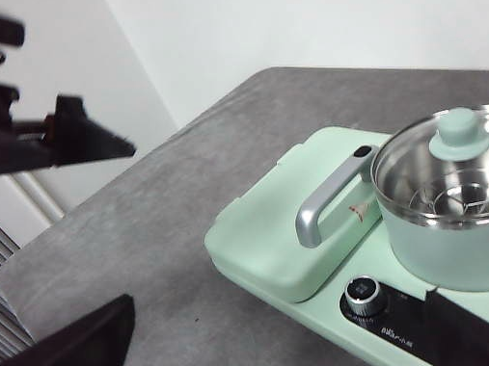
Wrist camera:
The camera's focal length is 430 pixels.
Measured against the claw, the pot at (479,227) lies right.
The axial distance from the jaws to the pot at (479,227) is 19.8 centimetres.
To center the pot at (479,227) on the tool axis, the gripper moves 15.2 centimetres right and 6.6 centimetres down.
